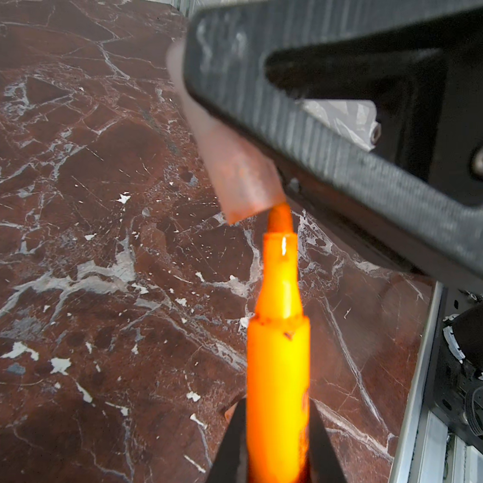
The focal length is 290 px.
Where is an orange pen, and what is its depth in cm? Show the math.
Location: (278, 399)
Edges: (247, 355), (310, 356)
Size in pixels = sqrt((310 - 247)**2 + (356 - 355)**2) = 63 px
Physical size ~ 1.4 cm
Distance = focal length * physical size / size in pixels = 290 * 1.4 / 63 = 6.4 cm
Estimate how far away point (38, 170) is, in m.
0.243
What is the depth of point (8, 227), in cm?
20.6
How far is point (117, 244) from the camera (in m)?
0.234
